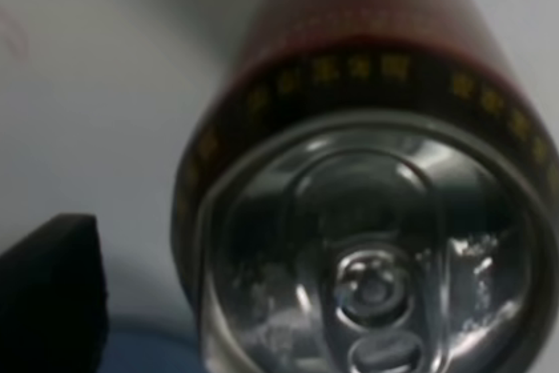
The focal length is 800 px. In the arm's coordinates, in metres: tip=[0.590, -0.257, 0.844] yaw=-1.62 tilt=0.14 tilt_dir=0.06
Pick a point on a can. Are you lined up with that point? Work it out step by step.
Can: at (370, 229)
Spot straight below the gripper: (397, 281)
Gap right in the picture ≈ -0.003 m
Gap up in the picture ≈ 0.010 m
Picture right, in the arm's axes = (cos(yaw), sin(yaw)) = (cos(-1.62), sin(-1.62)) = (-0.049, -0.999)
Picture up, in the arm's axes = (-sin(yaw), cos(yaw)) = (0.999, -0.049)
Move = gap right * picture right + gap up * picture up = -0.003 * (-0.049, -0.999) + 0.010 * (0.999, -0.049) = (0.010, 0.003) m
New position = tip + move = (0.590, -0.257) + (0.010, 0.003) = (0.600, -0.254) m
Length of the move = sqrt(0.010^2 + 0.003^2) = 0.010 m
Lined up (within 0.02 m)? 0.010 < 0.02, so yes
